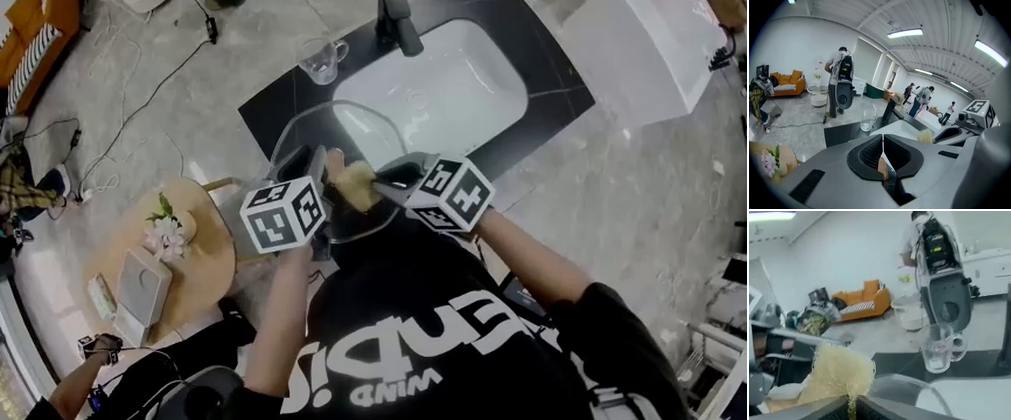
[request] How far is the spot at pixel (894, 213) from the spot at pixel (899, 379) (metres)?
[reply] Roughly 3.00 m.
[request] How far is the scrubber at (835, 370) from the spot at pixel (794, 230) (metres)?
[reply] Roughly 4.63 m.
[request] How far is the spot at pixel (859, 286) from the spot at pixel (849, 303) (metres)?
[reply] Roughly 0.50 m.
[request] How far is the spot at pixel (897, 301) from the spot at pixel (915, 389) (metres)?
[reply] Roughly 1.87 m.
